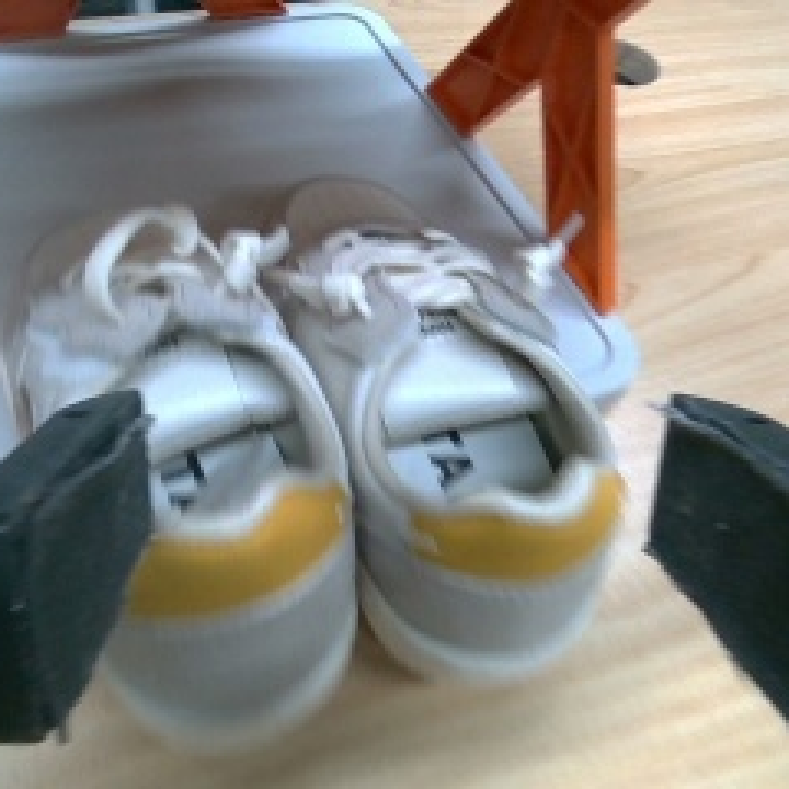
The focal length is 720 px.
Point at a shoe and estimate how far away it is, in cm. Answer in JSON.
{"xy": [475, 435], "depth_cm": 16.5}
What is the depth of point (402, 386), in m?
0.16
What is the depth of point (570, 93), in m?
0.24
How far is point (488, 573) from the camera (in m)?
0.14
